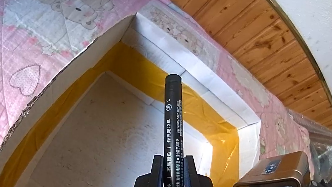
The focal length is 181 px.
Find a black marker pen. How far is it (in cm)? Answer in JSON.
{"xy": [173, 124], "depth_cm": 12.5}
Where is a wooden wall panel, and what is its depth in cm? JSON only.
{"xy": [233, 1], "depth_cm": 43.4}
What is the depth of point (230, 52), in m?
0.583
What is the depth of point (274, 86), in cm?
65.1
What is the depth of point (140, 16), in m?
0.182
